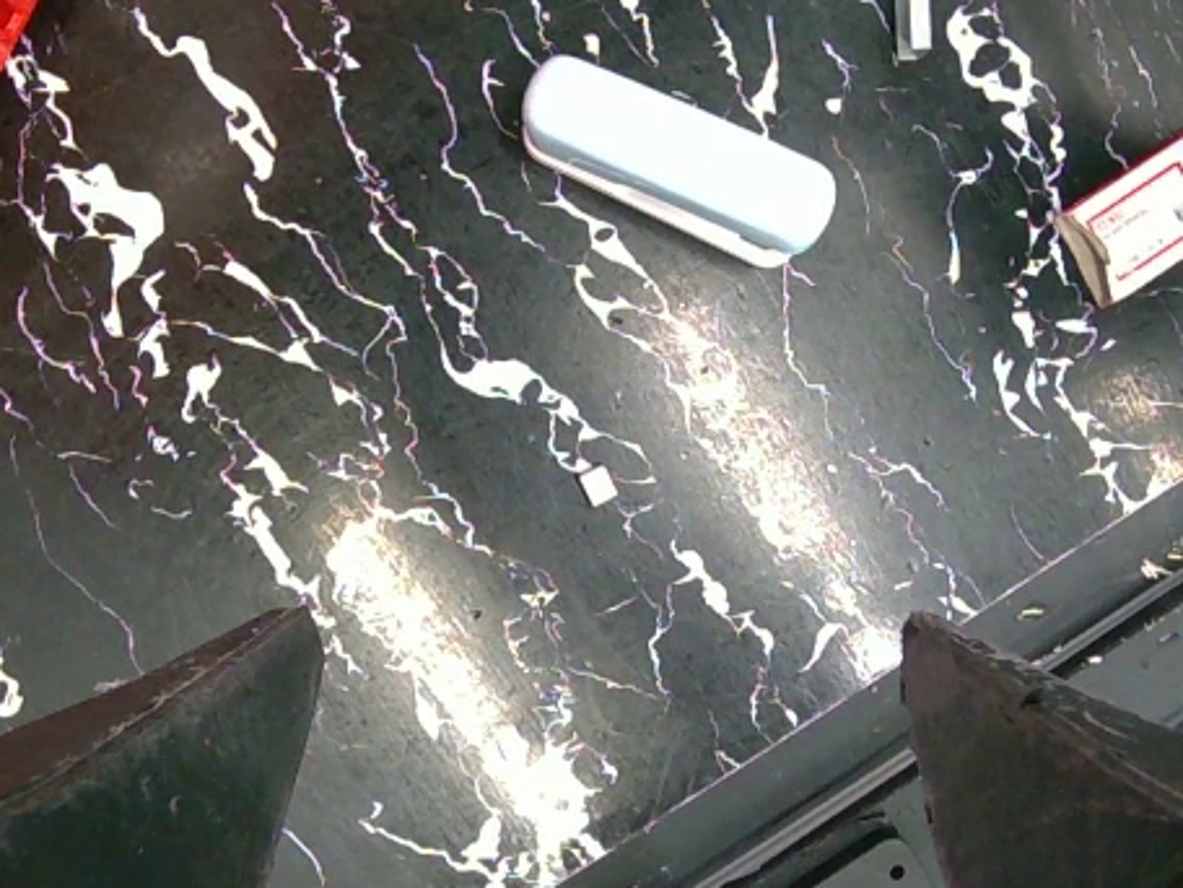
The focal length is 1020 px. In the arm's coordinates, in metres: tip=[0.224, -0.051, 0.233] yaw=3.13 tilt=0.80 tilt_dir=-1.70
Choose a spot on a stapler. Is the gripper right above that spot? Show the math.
Stapler: pixel (675, 157)
Where the gripper would land: (532, 507)
Gap right in the image ≈ 0.042 m
Gap up in the image ≈ 0.115 m
Image right, in the arm's axes = (cos(yaw), sin(yaw)) = (cos(3.13), sin(3.13)) = (-1.000, 0.012)
Image up, in the arm's axes = (-sin(yaw), cos(yaw)) = (-0.012, -1.000)
Move = gap right × image right + gap up × image up = 0.042 × (-1.000, 0.012) + 0.115 × (-0.012, -1.000) = (-0.043, -0.114) m
Target = tip + move = (0.224, -0.051) + (-0.043, -0.114) = (0.181, -0.165) m
Length of the move = √((-0.043)² + (-0.114)²) = 0.122 m
Lined up (within 0.02 m)? 0.122 ≥ 0.02, so no
